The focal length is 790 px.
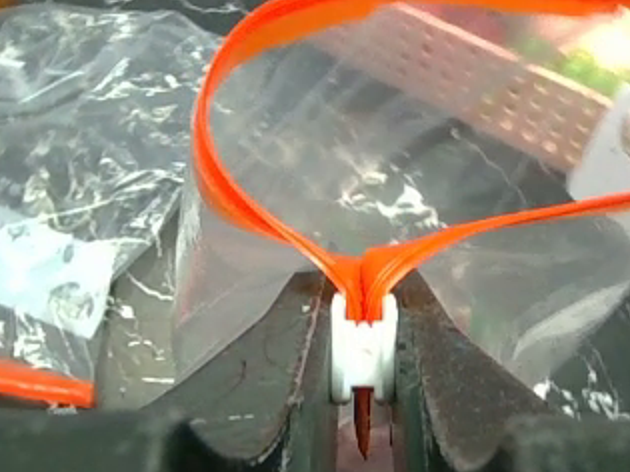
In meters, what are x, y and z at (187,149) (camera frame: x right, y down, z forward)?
(-0.078, -0.055, 0.491)

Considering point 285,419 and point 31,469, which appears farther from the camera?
point 285,419

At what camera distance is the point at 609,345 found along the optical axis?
0.42m

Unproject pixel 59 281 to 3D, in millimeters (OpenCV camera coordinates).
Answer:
(-140, 24, 445)

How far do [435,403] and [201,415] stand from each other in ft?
0.08

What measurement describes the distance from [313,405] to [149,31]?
18.67 inches

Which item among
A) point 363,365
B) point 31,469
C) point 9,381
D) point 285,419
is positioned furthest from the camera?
point 9,381

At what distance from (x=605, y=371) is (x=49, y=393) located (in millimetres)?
285

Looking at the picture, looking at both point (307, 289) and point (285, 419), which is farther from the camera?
point (307, 289)

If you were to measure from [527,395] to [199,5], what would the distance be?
523 millimetres

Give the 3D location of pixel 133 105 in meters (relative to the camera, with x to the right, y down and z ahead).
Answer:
(-0.116, -0.085, 0.508)

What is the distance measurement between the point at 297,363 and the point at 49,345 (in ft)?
1.19

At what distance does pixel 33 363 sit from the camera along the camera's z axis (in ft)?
1.38

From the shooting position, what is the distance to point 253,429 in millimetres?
72

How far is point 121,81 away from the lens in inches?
20.41

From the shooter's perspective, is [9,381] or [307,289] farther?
[9,381]

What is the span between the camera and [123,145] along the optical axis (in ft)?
1.62

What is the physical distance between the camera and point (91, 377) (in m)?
0.42

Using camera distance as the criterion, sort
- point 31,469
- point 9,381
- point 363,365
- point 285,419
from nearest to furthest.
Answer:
point 31,469 → point 285,419 → point 363,365 → point 9,381

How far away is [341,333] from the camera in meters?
0.11

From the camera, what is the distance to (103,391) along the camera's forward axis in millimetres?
415

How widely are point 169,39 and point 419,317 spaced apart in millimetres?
453

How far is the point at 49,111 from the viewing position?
1.672 feet
